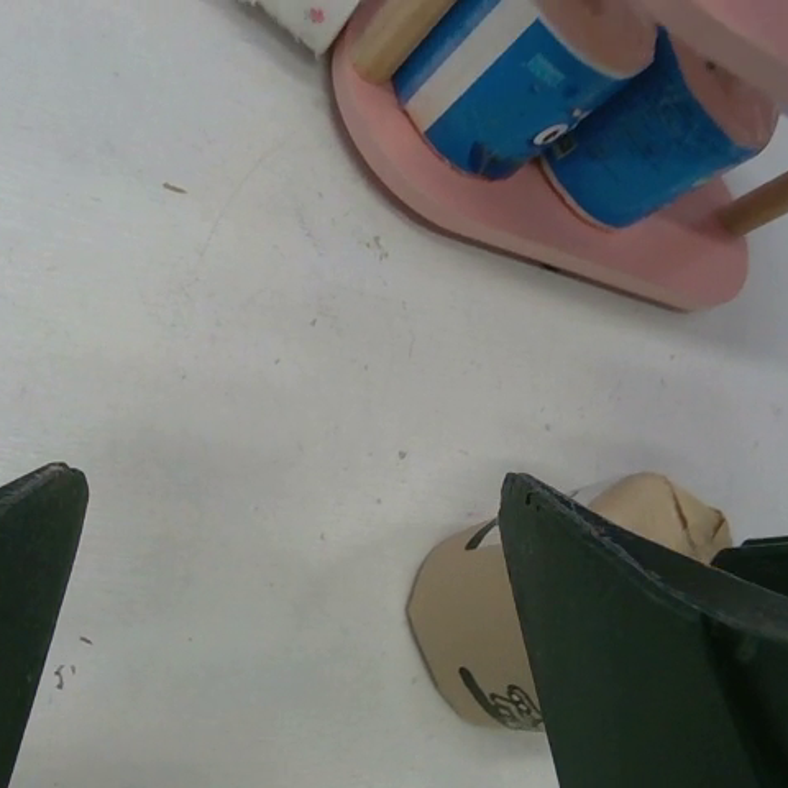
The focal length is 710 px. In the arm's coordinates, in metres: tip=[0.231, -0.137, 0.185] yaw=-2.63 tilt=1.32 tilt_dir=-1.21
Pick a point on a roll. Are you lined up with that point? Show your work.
Roll: pixel (522, 61)
Spot straight below the gripper: (87, 584)
Error right in the picture ≈ 0.158 m
Error up in the picture ≈ 0.263 m
Picture right, in the arm's axes = (cos(yaw), sin(yaw)) = (cos(-2.63), sin(-2.63)) = (-0.872, -0.490)
Picture up, in the arm's axes = (-sin(yaw), cos(yaw)) = (0.490, -0.872)
Move = error right * picture right + error up * picture up = 0.158 * (-0.872, -0.490) + 0.263 * (0.490, -0.872) = (-0.009, -0.307) m
Target = tip + move = (0.231, -0.137) + (-0.009, -0.307) = (0.222, -0.444) m
Distance to move = sqrt((-0.009)^2 + (-0.307)^2) = 0.307 m
Lined up (within 0.02 m)? 0.307 >= 0.02, so no
